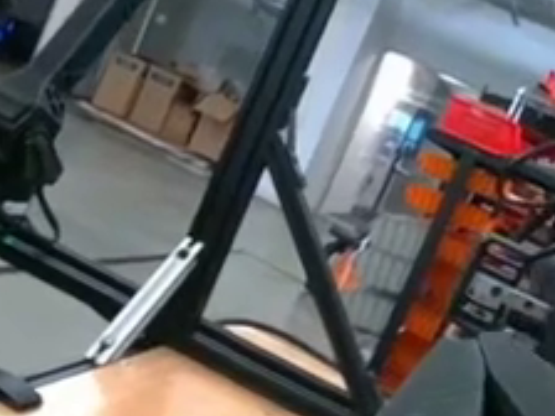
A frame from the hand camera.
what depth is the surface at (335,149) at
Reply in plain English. The surface at (335,149) has a depth from the camera of 4.84 m.
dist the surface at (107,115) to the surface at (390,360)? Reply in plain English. The segment joining the surface at (107,115) and the surface at (390,360) has a length of 3.17 m.
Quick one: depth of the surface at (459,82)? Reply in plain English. The picture puts the surface at (459,82) at a depth of 4.69 m.
